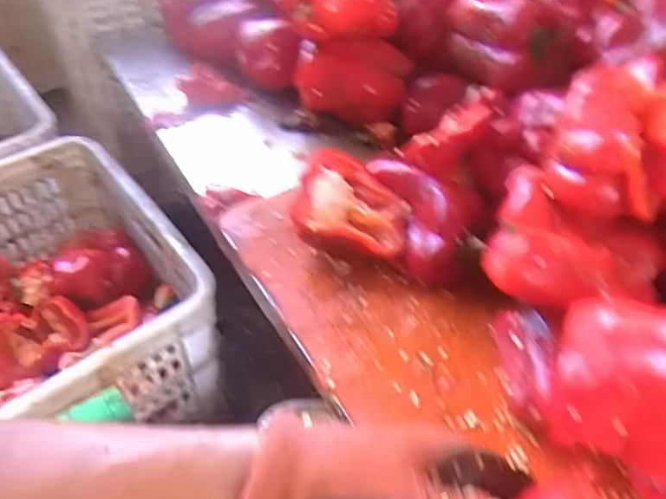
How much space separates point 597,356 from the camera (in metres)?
0.27

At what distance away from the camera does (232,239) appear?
0.48 m

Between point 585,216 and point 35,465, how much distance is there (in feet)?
1.05

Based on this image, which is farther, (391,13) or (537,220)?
(391,13)

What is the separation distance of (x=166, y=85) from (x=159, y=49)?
0.18 metres

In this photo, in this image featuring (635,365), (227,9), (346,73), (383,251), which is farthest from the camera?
(227,9)

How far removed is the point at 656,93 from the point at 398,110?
0.29m

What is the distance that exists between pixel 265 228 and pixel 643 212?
280mm

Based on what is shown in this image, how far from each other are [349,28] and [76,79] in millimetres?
667

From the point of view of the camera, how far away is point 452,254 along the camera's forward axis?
41.6cm

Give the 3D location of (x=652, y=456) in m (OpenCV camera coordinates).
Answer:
(0.159, 0.103, 0.274)

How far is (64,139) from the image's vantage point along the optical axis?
803 mm

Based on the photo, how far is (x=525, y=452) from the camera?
350mm

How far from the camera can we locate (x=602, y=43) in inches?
18.50

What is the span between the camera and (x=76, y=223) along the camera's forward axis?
0.84 meters

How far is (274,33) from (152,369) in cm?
41.3

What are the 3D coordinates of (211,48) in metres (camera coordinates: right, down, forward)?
(-0.167, -0.275, 0.741)

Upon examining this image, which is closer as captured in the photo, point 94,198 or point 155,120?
point 155,120

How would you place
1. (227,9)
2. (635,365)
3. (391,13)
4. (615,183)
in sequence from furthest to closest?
(227,9) → (391,13) → (615,183) → (635,365)

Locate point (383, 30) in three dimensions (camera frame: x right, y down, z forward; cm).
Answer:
(5.5, -23.7, 58.4)

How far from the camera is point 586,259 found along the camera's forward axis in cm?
32.0

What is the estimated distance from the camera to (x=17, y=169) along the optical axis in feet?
2.52

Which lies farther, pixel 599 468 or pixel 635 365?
pixel 599 468
